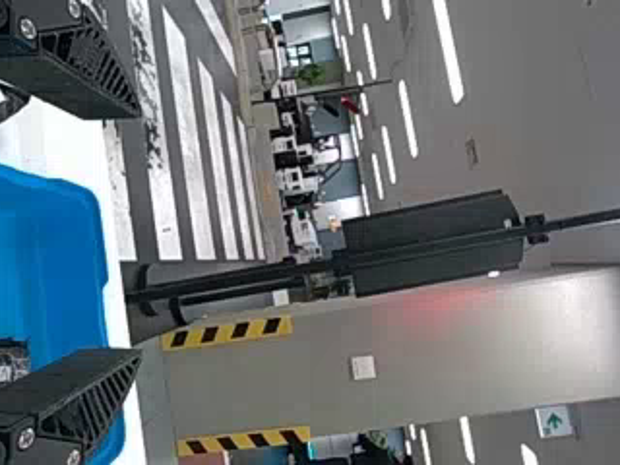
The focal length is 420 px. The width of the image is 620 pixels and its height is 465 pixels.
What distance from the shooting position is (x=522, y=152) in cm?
341.3

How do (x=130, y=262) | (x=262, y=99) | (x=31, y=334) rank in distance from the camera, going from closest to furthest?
(x=31, y=334), (x=130, y=262), (x=262, y=99)

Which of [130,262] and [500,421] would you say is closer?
[130,262]

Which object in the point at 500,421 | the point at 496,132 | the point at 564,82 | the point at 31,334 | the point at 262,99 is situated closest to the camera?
the point at 31,334

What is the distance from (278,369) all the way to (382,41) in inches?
265.35

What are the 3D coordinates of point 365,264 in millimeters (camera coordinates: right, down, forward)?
(220, 129, 1716)

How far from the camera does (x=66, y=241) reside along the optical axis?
1.655 feet

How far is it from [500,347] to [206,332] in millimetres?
1681

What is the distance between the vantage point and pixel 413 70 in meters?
6.41

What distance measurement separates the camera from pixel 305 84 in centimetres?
789.6

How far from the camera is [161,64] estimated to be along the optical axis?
3310 millimetres

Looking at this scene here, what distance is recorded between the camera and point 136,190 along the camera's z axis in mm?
2506

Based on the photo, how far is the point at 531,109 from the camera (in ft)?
10.33

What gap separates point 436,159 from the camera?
19.123 feet

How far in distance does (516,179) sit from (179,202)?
2776mm

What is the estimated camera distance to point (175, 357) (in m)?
2.48

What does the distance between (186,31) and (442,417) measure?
13.519 ft

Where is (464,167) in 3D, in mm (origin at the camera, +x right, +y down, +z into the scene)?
(1735, -736, 4822)

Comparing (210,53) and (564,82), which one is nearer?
(564,82)

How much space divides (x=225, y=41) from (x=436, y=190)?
3.93 m

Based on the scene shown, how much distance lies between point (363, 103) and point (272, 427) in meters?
6.52

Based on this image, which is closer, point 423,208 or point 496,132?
point 423,208

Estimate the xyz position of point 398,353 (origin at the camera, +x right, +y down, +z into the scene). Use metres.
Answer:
(0.496, 0.687, 2.408)
